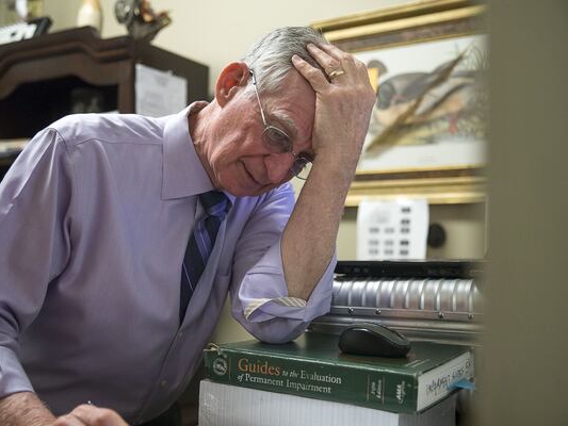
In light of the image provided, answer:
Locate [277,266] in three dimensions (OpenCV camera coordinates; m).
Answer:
(-0.01, 0.08, 0.94)

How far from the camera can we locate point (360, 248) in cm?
163

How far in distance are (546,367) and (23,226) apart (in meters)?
0.75

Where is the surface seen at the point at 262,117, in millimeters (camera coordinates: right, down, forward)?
(-33, -149, 936)

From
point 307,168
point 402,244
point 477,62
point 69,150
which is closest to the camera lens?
point 477,62

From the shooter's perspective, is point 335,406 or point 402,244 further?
point 402,244

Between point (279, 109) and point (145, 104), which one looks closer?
point (279, 109)

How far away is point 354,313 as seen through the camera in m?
0.94

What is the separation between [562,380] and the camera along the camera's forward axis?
0.69 feet

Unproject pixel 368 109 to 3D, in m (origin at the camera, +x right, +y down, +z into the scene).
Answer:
(0.14, -0.18, 1.03)

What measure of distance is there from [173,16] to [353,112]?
1288 mm

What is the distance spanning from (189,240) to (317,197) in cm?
22

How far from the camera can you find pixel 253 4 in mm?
1881

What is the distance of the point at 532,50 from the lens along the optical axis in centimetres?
20

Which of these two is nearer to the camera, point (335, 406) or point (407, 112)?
point (335, 406)

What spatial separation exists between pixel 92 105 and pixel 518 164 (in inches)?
74.8

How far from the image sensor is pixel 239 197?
107cm

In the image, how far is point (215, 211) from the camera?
1.02 metres

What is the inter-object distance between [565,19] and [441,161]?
1355mm

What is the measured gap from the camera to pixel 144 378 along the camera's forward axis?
38.7 inches

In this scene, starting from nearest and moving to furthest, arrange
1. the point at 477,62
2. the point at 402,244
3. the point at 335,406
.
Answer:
1. the point at 477,62
2. the point at 335,406
3. the point at 402,244

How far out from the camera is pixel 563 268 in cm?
20

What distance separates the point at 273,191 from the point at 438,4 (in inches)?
29.3
